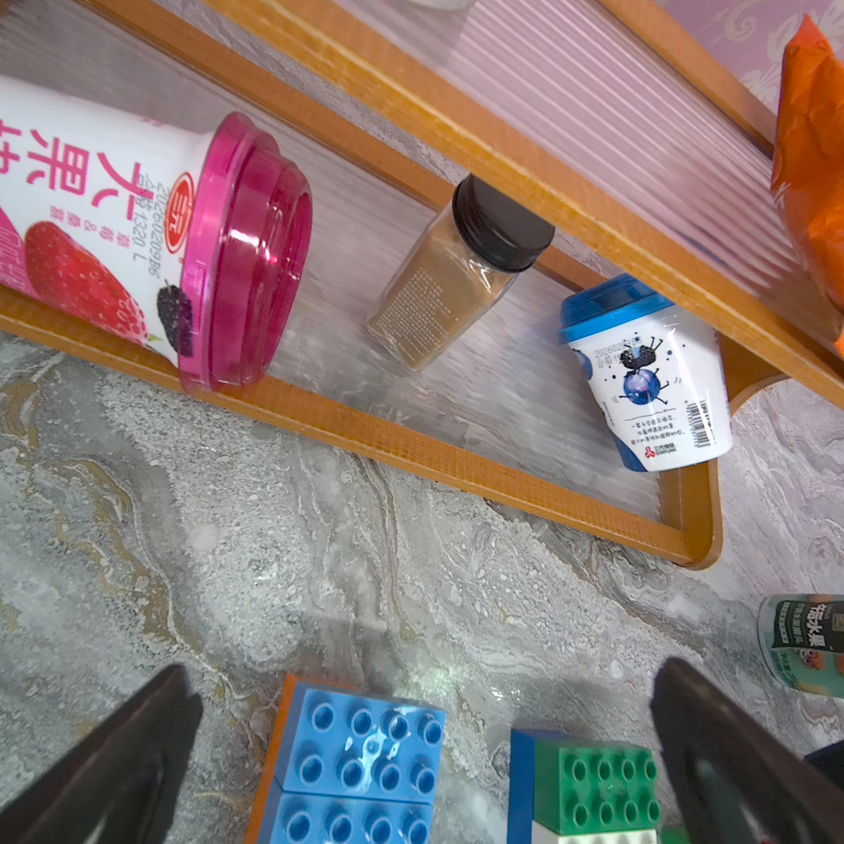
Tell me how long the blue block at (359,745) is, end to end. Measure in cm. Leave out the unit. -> 6.5
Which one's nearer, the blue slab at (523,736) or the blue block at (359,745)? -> blue block
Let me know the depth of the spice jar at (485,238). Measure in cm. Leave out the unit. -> 18.6
